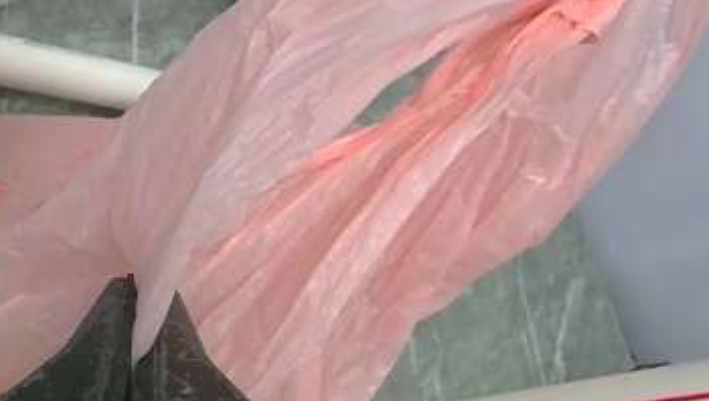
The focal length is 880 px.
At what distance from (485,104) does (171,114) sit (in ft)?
0.199

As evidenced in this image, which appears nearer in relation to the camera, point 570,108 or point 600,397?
point 570,108

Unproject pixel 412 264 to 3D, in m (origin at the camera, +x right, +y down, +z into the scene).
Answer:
(0.011, 0.013, 0.179)

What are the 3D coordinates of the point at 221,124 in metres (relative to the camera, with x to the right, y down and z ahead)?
(-0.021, -0.012, 0.139)

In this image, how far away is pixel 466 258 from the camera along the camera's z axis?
18.2 centimetres

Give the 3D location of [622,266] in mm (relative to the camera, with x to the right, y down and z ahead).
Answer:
(232, 59, 834)

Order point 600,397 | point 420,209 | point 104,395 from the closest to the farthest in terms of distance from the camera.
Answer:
point 104,395, point 420,209, point 600,397

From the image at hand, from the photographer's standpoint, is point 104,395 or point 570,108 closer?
point 104,395

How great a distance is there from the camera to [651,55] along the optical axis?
18.0 centimetres

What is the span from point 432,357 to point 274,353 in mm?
453

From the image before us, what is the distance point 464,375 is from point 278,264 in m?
0.478

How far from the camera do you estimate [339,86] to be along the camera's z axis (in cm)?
14.4

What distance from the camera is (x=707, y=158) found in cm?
77.7

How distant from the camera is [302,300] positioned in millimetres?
160

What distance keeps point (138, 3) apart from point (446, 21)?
0.391 m

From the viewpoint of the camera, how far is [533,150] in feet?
0.589

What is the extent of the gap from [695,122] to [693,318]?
16.6 cm

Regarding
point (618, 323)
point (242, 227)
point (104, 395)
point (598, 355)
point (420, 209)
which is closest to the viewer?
point (104, 395)

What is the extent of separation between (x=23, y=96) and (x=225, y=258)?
31.0cm

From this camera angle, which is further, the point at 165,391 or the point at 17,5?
the point at 17,5

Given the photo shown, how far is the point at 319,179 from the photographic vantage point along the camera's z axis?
0.165 meters

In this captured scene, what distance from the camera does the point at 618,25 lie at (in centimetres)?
17.7

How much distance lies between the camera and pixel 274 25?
13.8 cm
